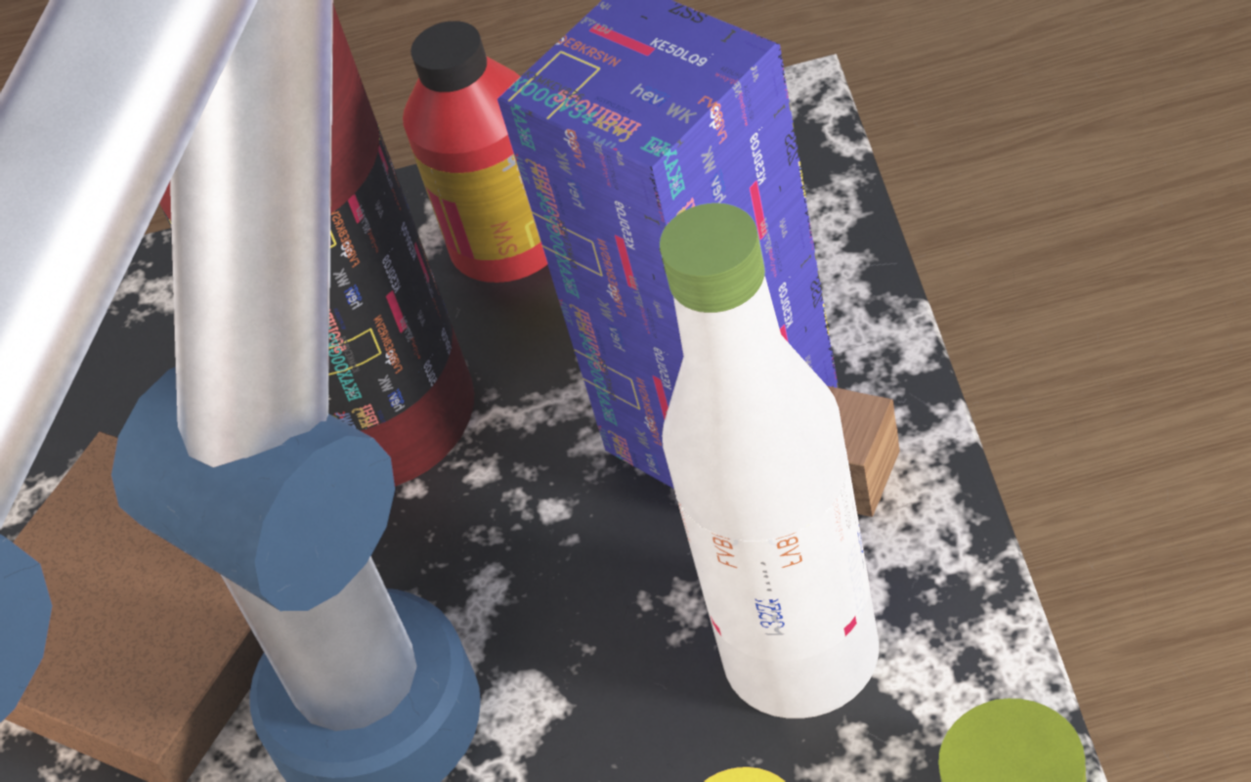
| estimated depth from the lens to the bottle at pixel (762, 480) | 28.1 inches |
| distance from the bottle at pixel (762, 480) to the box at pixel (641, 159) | 4.5 inches |
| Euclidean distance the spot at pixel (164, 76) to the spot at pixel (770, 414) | 9.1 inches |
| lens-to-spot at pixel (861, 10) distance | 79.6 inches |
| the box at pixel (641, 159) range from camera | 28.9 inches |
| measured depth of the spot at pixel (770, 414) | 27.7 inches |
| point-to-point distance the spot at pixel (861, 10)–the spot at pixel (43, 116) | 60.6 inches |
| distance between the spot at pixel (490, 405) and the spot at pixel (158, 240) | 8.3 inches |
